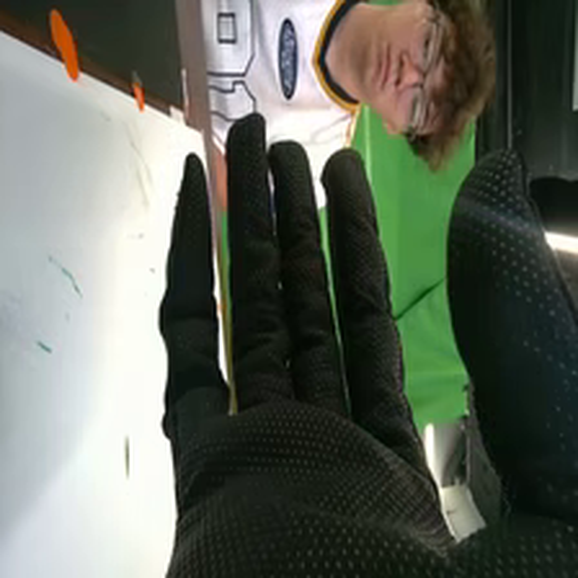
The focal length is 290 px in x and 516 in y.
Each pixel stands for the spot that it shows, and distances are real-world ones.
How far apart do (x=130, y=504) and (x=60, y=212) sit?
4.78 inches

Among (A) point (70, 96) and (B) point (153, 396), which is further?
(B) point (153, 396)

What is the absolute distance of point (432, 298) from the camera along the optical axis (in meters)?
1.530

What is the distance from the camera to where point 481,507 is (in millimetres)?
3245

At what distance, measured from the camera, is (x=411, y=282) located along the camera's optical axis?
1512 millimetres

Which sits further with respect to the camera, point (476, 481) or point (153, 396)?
point (476, 481)

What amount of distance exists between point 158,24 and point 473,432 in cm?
394.4

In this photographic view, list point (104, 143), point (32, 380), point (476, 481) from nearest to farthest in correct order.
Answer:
point (32, 380) < point (104, 143) < point (476, 481)

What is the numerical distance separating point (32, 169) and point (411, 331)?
62.40 inches

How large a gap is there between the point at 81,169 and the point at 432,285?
1.597 metres

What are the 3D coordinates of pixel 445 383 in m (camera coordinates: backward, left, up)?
(-1.589, -0.840, -0.297)

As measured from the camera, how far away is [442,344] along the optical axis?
1563 millimetres

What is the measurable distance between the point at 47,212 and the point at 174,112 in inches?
7.79

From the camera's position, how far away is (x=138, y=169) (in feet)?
0.808

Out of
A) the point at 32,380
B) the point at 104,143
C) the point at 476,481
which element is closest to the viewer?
the point at 32,380

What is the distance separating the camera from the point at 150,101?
0.278 metres

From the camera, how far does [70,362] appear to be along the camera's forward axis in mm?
163

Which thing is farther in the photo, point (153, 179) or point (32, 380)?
point (153, 179)

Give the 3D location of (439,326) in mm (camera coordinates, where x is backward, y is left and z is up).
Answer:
(-1551, -791, -119)

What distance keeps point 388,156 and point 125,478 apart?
1459 millimetres

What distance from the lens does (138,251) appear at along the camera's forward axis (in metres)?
0.240

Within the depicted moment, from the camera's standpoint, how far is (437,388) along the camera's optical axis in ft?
5.191

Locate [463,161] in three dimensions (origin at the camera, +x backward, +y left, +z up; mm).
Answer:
(-1489, -881, 363)
